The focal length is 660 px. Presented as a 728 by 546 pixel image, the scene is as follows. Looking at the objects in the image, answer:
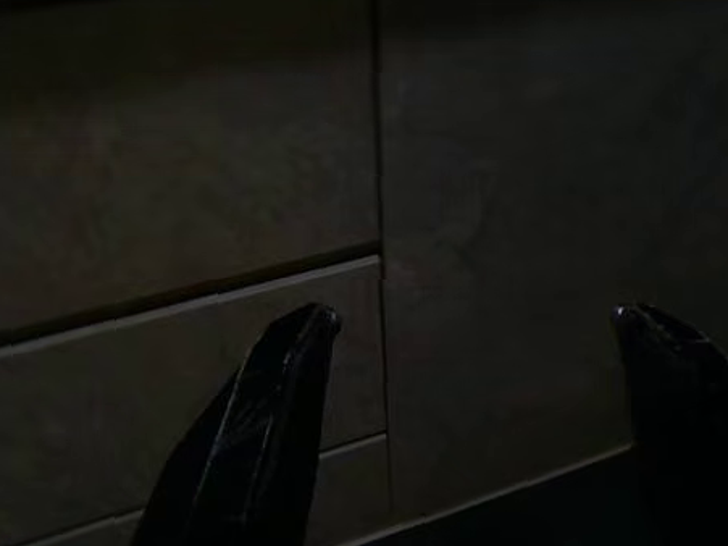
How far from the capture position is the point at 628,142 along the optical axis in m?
0.389

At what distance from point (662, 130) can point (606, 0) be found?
0.110 metres

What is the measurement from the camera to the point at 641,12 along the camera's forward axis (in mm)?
322

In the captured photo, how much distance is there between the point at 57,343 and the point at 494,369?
319 millimetres

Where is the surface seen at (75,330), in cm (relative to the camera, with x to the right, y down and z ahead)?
(-15.7, 3.1, 37.8)

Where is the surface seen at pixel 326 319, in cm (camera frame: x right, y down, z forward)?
(-0.6, 0.7, 10.4)

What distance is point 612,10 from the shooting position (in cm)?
31.7

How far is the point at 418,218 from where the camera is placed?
39.1cm

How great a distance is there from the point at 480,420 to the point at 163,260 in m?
0.338

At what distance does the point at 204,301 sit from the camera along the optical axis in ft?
1.281

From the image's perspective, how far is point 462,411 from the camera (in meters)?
0.568

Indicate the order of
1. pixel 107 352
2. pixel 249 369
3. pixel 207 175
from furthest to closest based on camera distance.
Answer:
pixel 107 352 > pixel 207 175 > pixel 249 369

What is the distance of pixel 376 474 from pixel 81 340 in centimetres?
32.5

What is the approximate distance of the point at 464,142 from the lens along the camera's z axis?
35.5cm

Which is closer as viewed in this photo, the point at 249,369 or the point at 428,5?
the point at 249,369

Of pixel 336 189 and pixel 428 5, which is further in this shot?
pixel 336 189

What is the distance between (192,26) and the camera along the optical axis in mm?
274

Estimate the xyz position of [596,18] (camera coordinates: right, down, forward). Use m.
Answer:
(0.117, -0.128, 0.318)

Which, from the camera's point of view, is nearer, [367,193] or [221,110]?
[221,110]

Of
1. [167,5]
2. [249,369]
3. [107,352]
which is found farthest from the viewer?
[107,352]

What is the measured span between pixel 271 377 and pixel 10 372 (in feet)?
1.172

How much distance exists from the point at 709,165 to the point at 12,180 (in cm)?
40.8

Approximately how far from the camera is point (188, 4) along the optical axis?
26.8 cm
